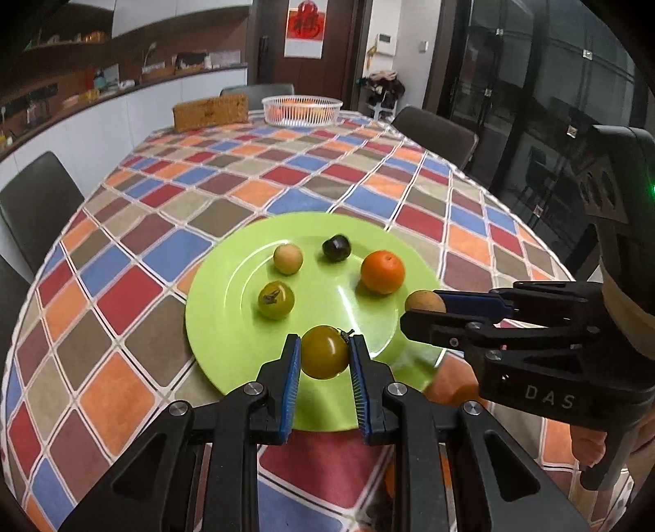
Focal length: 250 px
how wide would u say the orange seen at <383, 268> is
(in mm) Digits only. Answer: 39
